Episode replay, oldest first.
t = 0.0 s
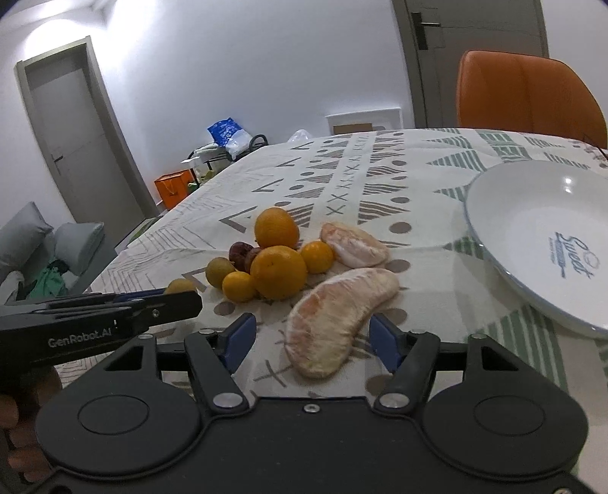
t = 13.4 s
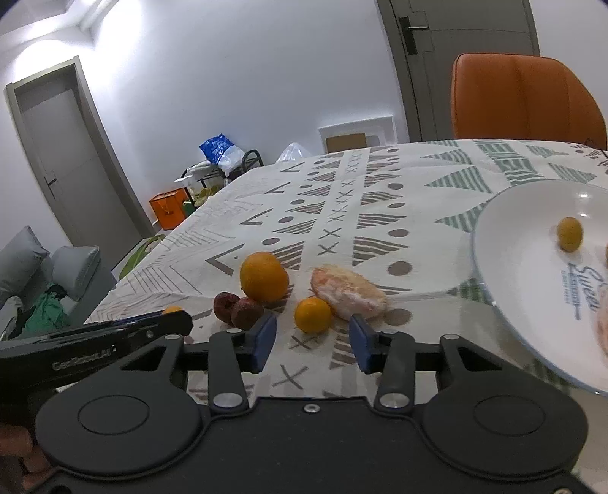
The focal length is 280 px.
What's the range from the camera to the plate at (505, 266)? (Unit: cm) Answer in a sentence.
Looking through the camera, the plate at (505, 266) is about 15.7 cm away.
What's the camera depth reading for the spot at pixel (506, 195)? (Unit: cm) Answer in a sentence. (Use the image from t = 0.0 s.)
Seen from the camera, the spot at pixel (506, 195) lies at a depth of 19.8 cm.
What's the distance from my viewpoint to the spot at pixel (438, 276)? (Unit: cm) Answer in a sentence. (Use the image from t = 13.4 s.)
Judging by eye, the spot at pixel (438, 276) is 19.2 cm from the camera.
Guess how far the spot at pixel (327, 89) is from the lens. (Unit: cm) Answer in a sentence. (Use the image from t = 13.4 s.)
The spot at pixel (327, 89) has a depth from the camera of 146.4 cm.
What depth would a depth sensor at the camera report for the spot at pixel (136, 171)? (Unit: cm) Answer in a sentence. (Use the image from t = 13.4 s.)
The z-distance from the camera to the spot at pixel (136, 171) is 225.8 cm.
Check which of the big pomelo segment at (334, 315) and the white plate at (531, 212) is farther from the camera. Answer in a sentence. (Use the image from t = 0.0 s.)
Comparing the big pomelo segment at (334, 315) with the white plate at (531, 212), the object at greater depth is the white plate.
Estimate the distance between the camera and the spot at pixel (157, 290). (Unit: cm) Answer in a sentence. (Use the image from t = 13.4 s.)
From where the picture was taken, the spot at pixel (157, 290) is about 28.5 cm away.
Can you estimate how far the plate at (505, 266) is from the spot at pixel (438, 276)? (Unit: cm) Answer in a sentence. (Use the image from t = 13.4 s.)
The straight-line distance between the spot at pixel (438, 276) and the plate at (505, 266) is 5.2 cm.
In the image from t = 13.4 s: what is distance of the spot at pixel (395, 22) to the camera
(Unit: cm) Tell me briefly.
The spot at pixel (395, 22) sits 108.9 cm from the camera.
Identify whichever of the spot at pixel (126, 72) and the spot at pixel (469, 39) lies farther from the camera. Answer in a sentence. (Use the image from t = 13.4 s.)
In terms of distance to the camera, between the spot at pixel (126, 72) and the spot at pixel (469, 39) the larger belongs to the spot at pixel (126, 72).
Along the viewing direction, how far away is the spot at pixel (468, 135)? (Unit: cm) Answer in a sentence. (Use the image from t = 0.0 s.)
From the lens, the spot at pixel (468, 135) is about 37.6 cm away.
